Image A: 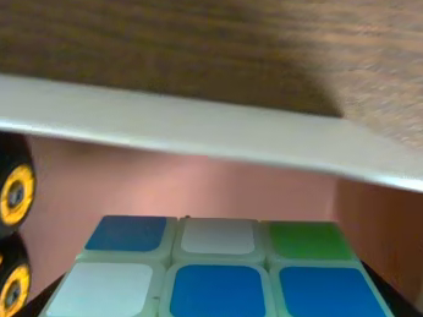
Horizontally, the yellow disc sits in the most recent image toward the left.
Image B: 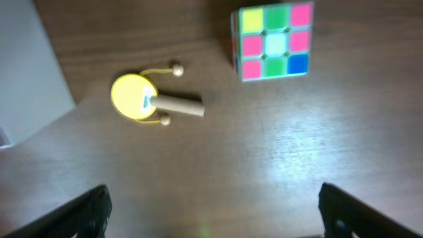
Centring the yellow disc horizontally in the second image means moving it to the right.
